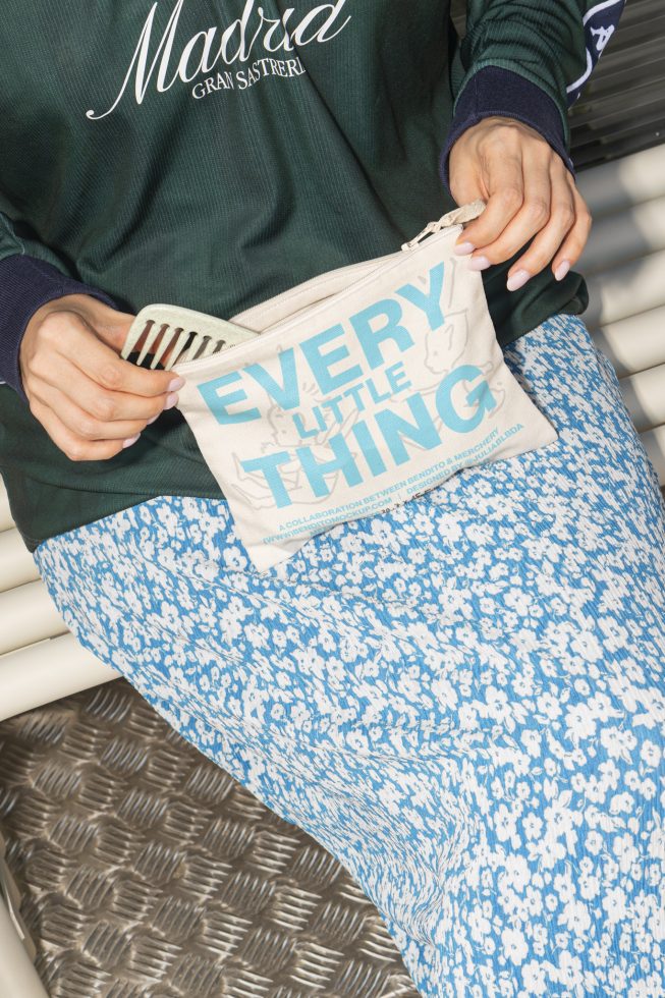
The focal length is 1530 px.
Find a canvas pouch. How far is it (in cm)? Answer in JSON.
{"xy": [356, 393], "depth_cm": 98.8}
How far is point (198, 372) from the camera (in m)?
0.958
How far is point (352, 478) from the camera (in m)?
1.005
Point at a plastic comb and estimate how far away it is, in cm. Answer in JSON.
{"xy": [180, 335], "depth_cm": 96.5}
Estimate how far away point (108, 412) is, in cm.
95.3
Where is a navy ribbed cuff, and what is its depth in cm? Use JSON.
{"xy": [508, 105], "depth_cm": 105.3}
